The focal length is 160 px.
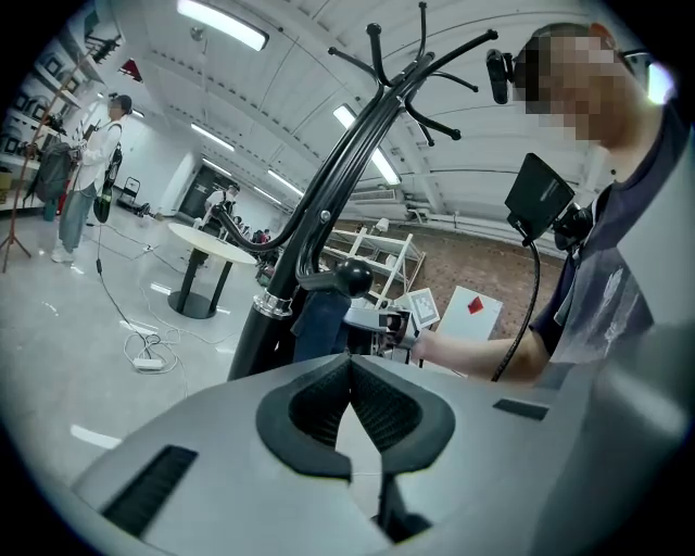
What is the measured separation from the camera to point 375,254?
3286 millimetres

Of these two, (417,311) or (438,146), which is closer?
(417,311)

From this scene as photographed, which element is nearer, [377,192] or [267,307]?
[267,307]

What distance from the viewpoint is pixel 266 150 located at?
3080mm

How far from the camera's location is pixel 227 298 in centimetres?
206.2

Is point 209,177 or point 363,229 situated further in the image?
point 209,177

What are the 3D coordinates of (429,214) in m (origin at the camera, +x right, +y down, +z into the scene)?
(1.320, -0.980, 2.385)

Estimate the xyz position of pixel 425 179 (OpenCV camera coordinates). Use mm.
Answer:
(1063, -1309, 1931)

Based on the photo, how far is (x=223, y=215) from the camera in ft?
0.60

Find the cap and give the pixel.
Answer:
(315, 320)

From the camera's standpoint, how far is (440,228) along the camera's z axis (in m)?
2.52

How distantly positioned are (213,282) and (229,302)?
2.157ft

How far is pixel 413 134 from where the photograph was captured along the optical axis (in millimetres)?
1500

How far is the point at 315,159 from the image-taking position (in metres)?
2.77

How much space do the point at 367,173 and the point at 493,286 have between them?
107.59 inches

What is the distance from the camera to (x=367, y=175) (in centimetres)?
275.4

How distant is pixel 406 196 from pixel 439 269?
145.6 centimetres

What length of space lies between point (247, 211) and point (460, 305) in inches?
257.82
